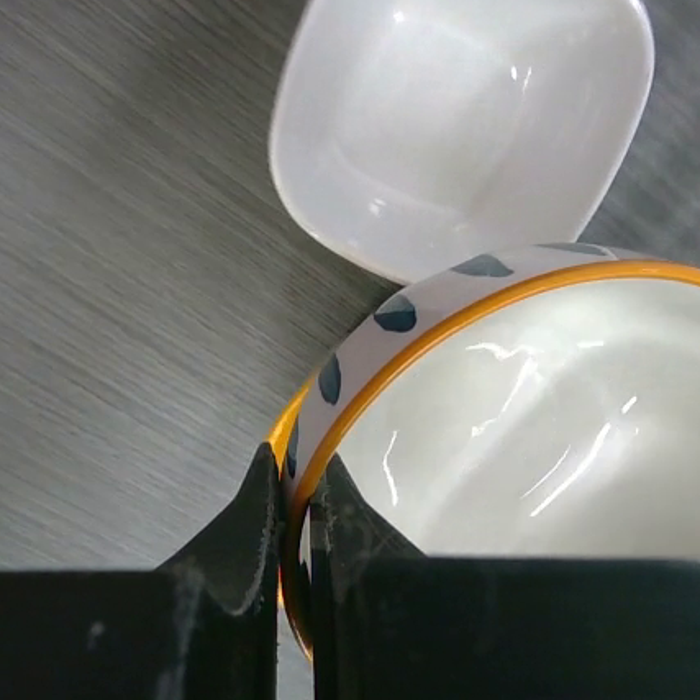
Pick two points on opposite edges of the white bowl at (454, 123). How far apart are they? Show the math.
Actual span ≈ 10.7 cm
Edge pixels: (271, 133), (633, 133)
Span in the image = 633 − 271 = 362 px
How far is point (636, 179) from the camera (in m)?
0.241
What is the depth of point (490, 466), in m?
0.171
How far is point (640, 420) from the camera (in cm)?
16.5
